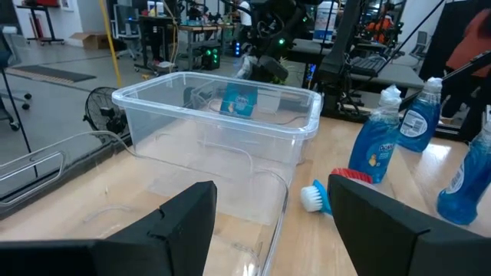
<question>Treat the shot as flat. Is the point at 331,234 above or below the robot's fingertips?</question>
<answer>below</answer>
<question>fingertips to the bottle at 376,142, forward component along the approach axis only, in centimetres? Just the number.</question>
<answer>28.7</answer>
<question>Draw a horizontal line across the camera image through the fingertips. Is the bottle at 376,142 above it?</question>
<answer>yes</answer>
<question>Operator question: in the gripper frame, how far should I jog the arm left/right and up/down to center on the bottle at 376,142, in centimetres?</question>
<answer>right: 20.1, then down: 8.6</answer>
